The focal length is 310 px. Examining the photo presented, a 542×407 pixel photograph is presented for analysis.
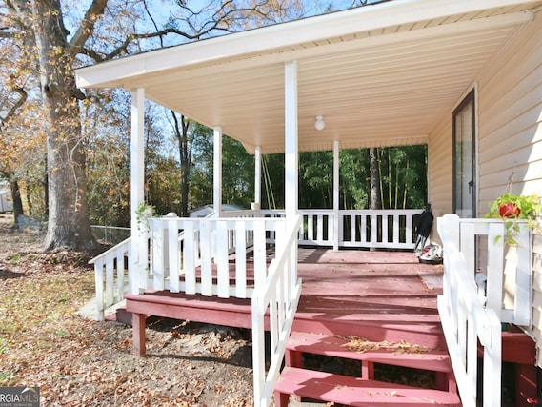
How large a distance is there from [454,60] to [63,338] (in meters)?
5.09

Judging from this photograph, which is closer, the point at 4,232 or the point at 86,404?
the point at 86,404

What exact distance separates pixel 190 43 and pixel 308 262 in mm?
3187

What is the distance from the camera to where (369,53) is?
2757 millimetres

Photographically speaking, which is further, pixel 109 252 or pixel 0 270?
pixel 0 270

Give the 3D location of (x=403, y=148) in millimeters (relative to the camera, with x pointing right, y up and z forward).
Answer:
(3708, 1545, 8511)

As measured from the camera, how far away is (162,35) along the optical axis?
9.52m

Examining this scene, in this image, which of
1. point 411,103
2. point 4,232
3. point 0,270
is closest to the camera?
point 411,103

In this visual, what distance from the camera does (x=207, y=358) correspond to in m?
3.23

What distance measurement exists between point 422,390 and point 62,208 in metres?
7.89

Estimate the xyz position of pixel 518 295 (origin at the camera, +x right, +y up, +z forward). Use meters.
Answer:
(1.73, -0.64, 2.09)

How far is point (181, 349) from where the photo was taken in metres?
3.43

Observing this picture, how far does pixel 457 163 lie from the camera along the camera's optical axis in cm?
410

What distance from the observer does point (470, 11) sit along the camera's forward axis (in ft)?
6.85

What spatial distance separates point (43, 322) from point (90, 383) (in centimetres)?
186

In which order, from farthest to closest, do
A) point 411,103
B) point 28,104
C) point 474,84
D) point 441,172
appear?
1. point 28,104
2. point 441,172
3. point 411,103
4. point 474,84

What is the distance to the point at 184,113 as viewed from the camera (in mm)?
4526

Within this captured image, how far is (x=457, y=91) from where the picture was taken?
3.70 metres

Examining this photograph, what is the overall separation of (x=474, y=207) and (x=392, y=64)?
70.0 inches

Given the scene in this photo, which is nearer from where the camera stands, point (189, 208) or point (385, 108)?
point (385, 108)

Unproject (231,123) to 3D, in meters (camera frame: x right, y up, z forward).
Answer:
(-0.63, 1.32, 5.14)

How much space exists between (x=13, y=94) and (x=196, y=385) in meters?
10.7

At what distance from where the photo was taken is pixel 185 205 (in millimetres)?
13127
